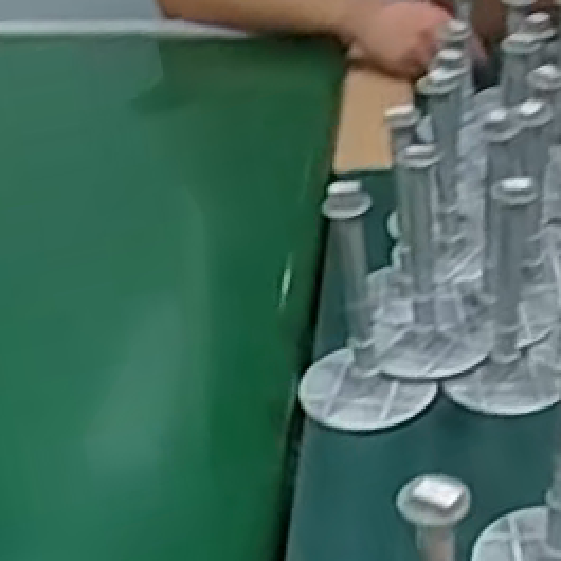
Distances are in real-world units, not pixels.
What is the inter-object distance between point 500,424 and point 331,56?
69.7 cm

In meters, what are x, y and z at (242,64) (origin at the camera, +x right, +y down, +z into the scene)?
(-0.046, -0.264, 1.451)

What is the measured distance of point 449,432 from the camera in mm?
815

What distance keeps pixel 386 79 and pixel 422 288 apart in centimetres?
53.0

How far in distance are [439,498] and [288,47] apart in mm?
976

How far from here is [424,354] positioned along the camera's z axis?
0.824 metres

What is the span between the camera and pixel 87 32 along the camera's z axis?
148.3 cm

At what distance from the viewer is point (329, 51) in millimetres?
1382

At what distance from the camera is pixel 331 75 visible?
1395 millimetres

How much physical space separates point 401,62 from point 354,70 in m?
0.052

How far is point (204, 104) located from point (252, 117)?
8.5 cm

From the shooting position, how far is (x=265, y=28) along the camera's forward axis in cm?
139.2

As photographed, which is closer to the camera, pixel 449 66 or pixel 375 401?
pixel 375 401

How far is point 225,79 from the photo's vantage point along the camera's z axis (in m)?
1.491

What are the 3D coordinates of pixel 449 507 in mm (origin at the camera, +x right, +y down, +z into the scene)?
(72, 96, 496)

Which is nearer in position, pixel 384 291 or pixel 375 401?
pixel 375 401

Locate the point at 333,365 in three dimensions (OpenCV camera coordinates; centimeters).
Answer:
(3.8, 6.0, 83.5)

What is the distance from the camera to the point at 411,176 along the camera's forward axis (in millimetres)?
802

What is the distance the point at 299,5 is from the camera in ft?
4.409

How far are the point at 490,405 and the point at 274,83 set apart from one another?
74.5cm
